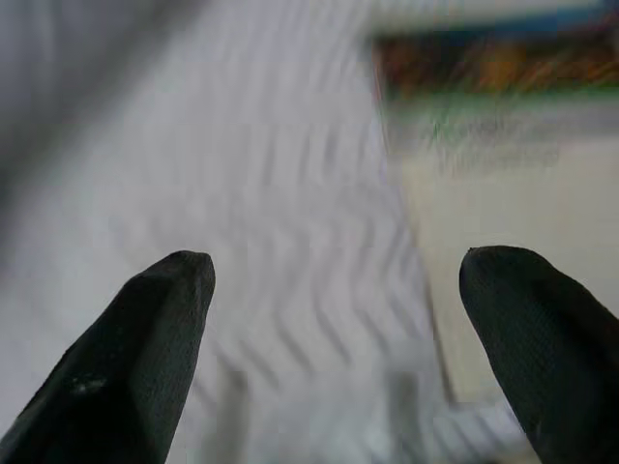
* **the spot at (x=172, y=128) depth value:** 24.1 cm
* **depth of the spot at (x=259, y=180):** 22.7 cm
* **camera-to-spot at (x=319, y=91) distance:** 25.9 cm
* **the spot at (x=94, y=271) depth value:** 19.9 cm
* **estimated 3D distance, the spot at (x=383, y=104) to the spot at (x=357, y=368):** 16.4 cm
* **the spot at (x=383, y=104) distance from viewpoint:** 25.4 cm
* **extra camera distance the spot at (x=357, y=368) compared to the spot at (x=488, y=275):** 10.1 cm
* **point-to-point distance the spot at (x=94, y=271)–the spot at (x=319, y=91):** 17.3 cm
